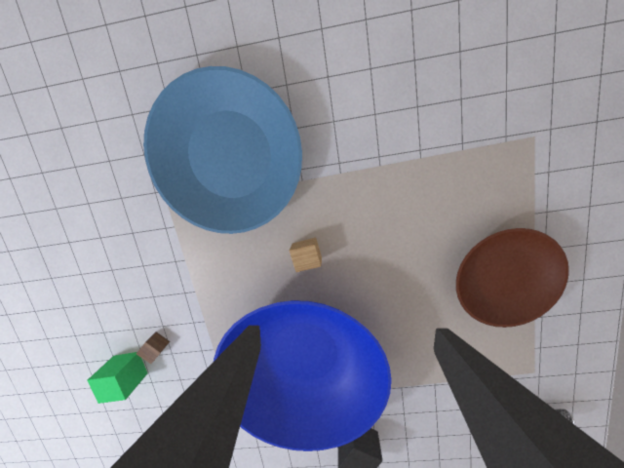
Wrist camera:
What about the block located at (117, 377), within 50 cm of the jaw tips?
Yes.
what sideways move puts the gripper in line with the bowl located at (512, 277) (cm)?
Looks like 18.5 cm right.
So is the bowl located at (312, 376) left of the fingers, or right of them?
Left, no doubt.
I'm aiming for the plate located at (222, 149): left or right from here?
Looks like left.
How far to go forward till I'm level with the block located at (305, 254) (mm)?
Close to 169 mm.
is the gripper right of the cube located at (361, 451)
No.
